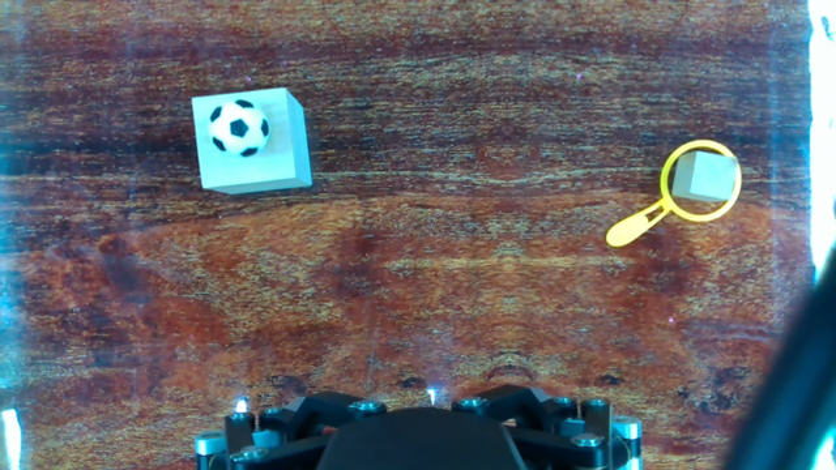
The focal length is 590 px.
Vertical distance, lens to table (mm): 447
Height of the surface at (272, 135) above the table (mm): 63
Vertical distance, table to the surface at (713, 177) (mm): 31
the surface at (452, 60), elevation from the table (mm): 0
